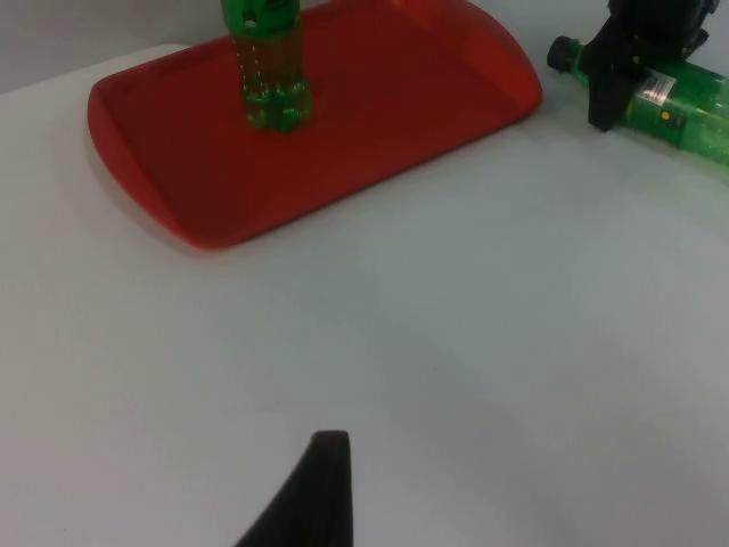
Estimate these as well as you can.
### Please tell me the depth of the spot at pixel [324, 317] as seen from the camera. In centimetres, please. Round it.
roughly 49 cm

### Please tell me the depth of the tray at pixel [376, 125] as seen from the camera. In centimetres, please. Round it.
roughly 62 cm

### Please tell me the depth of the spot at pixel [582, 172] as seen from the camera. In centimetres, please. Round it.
roughly 58 cm

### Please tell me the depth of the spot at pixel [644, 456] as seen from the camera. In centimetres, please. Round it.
roughly 42 cm

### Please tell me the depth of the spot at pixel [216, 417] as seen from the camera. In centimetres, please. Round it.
roughly 44 cm

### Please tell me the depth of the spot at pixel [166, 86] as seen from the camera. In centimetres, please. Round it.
roughly 66 cm

